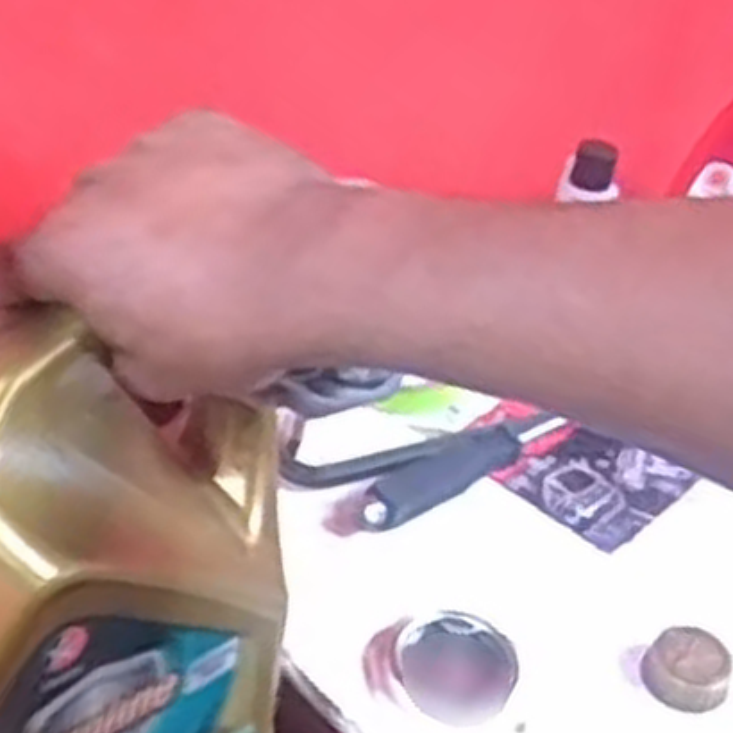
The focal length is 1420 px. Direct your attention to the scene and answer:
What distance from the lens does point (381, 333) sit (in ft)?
1.308

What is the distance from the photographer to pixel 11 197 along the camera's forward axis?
3.339ft

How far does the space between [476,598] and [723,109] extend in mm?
433

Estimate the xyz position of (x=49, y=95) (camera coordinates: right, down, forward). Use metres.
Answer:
(-0.221, -0.188, 0.974)

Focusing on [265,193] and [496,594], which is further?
[496,594]

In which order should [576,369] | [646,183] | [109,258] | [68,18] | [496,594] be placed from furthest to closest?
[646,183]
[68,18]
[496,594]
[109,258]
[576,369]

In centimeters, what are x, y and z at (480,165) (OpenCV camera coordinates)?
(8.9, -15.9, 112.1)

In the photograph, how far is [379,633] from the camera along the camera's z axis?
73.2cm

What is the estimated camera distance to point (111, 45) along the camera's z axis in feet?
3.176

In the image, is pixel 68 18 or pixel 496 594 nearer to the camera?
pixel 496 594

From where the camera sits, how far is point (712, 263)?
36.0 centimetres

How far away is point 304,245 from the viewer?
1.394 feet

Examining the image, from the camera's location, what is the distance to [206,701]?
1.798 feet

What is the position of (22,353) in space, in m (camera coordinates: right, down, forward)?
(-0.113, -0.004, 0.461)

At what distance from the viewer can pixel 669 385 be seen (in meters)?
0.366

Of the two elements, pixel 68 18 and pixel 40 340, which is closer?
pixel 40 340

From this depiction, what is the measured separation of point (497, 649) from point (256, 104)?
496 millimetres

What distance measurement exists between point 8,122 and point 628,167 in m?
0.466

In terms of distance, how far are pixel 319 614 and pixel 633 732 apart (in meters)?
0.167

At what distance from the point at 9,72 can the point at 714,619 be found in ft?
1.892

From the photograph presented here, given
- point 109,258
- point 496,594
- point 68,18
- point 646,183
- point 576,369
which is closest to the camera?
point 576,369

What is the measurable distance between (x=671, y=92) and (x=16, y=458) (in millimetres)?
685

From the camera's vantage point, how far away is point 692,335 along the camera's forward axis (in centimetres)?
36.0
